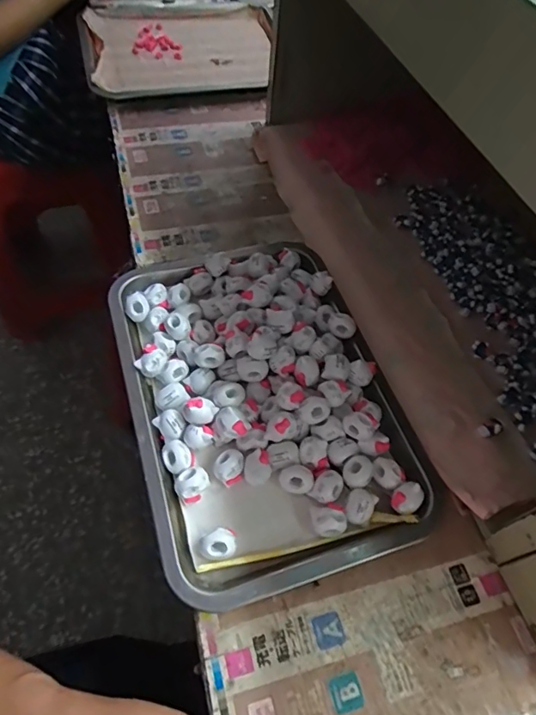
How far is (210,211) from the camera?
568mm

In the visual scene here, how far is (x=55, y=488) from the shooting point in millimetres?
1070

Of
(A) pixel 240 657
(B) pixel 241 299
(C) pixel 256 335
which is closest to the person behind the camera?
(A) pixel 240 657

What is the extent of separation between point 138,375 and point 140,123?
1.433 ft

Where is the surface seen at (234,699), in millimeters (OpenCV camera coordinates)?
(-21, 213, 302)

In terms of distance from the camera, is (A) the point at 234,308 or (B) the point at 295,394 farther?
(A) the point at 234,308

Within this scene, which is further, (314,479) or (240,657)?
(314,479)

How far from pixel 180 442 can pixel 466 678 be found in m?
0.253

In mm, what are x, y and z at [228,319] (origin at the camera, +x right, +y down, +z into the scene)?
(-35, -34, 429)

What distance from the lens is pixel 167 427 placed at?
0.379 meters

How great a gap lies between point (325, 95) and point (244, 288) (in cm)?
31.3

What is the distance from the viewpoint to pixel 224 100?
715 mm

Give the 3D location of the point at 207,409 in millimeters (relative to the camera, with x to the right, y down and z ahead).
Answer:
(-47, 40, 374)

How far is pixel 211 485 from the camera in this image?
1.216ft

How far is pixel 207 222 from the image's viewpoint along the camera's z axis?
1.825ft

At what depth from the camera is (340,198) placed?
58.0cm

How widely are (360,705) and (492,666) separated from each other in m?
0.094

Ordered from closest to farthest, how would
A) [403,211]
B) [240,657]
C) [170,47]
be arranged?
[240,657] → [403,211] → [170,47]

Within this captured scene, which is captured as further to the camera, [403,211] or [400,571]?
[403,211]

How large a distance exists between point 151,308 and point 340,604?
0.291 metres

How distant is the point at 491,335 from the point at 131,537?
0.845 metres

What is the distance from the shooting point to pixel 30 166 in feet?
3.336

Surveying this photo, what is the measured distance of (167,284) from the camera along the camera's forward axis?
477 mm
